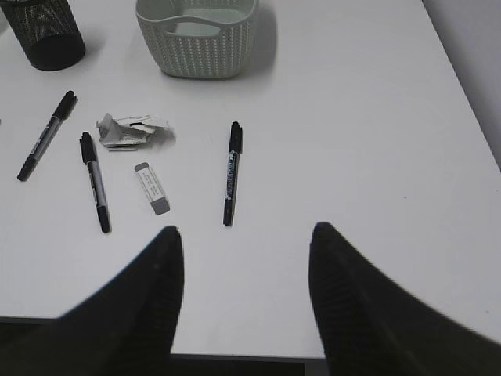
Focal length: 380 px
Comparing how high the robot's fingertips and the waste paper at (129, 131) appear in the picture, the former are lower.
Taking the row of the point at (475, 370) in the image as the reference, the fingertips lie above it.
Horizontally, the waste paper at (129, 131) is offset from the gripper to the left.
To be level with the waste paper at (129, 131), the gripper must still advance 327 millimetres.
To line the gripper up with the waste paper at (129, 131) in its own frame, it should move 131 millimetres left and 67 millimetres down.
